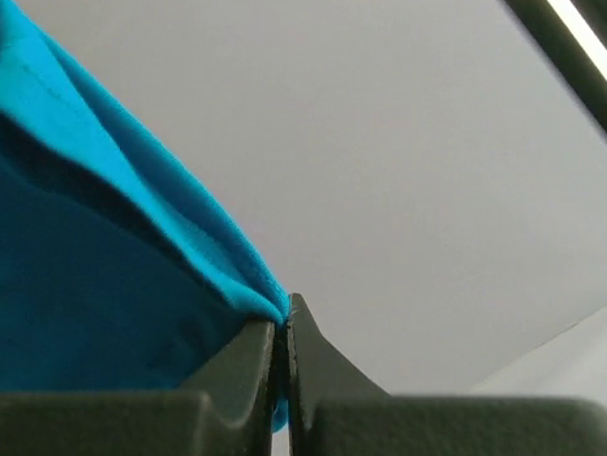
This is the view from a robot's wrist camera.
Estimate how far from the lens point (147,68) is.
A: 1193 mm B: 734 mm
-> B
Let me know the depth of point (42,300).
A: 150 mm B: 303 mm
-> A
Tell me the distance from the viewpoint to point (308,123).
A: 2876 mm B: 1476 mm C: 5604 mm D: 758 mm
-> D
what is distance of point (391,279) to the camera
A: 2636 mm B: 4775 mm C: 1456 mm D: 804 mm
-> D
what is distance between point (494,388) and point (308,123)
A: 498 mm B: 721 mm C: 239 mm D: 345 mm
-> A
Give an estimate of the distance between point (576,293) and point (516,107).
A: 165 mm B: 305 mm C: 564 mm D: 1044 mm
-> B
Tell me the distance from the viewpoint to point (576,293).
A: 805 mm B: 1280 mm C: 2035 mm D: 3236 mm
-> A
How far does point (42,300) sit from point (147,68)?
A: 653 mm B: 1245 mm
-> A
